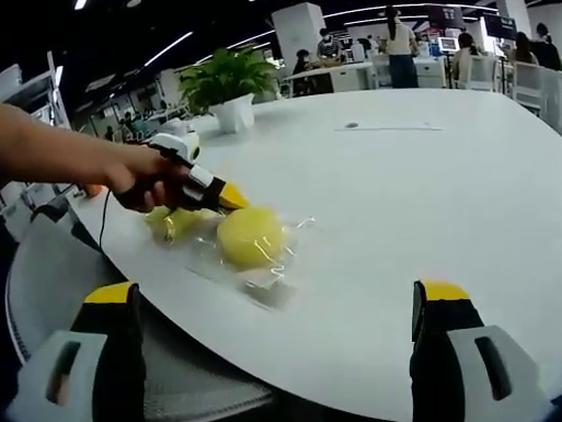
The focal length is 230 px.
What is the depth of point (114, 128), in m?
5.264
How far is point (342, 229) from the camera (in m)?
0.282
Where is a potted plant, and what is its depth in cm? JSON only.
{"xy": [220, 87], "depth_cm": 75.8}
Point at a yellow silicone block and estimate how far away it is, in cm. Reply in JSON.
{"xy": [251, 232], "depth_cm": 26.0}
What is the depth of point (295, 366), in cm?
14.9
